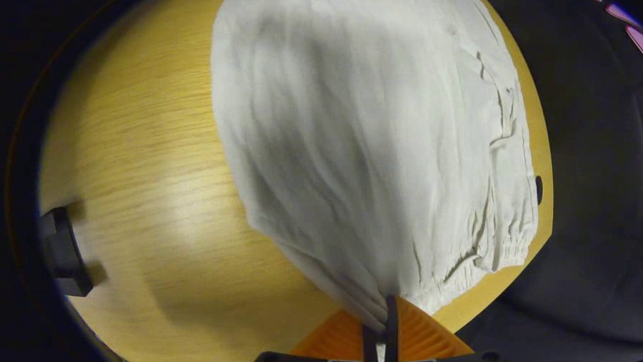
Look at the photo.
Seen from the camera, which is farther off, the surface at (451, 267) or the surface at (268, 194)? surface at (451, 267)
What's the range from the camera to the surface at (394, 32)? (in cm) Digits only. 14.1
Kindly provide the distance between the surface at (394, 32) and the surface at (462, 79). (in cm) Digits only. 8.9
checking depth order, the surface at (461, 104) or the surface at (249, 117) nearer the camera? surface at (249, 117)
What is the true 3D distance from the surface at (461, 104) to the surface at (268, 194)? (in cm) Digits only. 18.0
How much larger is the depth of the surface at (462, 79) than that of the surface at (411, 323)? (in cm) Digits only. 9.0
